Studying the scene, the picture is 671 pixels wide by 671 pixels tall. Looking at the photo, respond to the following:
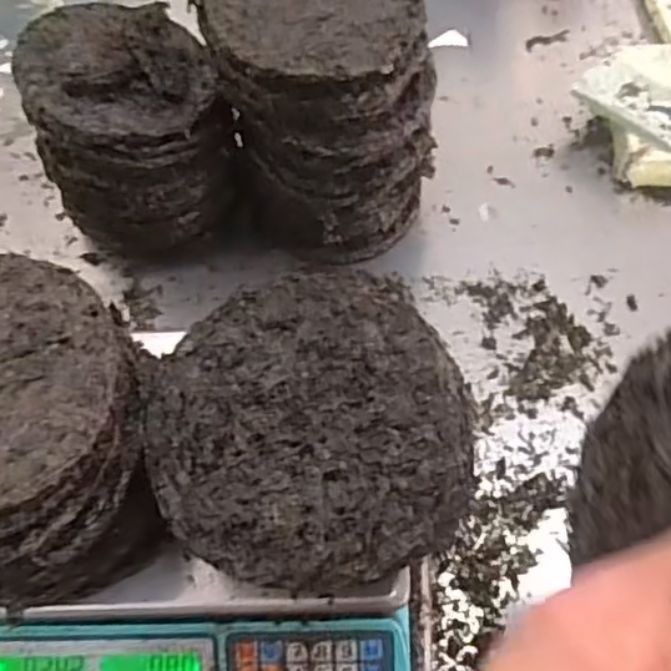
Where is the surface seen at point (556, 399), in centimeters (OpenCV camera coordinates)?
(23.0, 6.7, 75.8)

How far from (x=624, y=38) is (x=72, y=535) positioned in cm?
96.0

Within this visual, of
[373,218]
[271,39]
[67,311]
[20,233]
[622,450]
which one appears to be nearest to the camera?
[622,450]

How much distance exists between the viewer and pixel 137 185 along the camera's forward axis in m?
0.749

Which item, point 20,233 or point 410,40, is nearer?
point 410,40

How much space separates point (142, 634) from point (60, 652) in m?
0.066

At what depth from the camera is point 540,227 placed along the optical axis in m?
0.871

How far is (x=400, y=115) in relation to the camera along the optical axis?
0.703 m

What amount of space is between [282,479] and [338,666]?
0.568ft

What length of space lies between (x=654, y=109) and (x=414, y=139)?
1.001 feet

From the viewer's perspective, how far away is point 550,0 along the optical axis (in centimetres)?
106.8

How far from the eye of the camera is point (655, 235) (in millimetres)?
859

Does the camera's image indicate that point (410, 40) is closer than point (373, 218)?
Yes

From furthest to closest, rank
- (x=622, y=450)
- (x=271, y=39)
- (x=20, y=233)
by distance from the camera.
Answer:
(x=20, y=233) > (x=271, y=39) > (x=622, y=450)

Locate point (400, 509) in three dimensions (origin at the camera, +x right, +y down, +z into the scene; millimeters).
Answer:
(39, 103, 434)

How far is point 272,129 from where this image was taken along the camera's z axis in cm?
69.8

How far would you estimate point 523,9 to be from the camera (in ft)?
3.492

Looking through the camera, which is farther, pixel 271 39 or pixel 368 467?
pixel 271 39

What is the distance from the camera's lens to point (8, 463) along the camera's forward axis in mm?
428

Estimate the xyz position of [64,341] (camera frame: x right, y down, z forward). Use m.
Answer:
(-0.172, 0.004, 0.474)

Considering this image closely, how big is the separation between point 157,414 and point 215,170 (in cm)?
42.8

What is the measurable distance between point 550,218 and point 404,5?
1.071 ft

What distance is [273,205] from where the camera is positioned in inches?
31.31
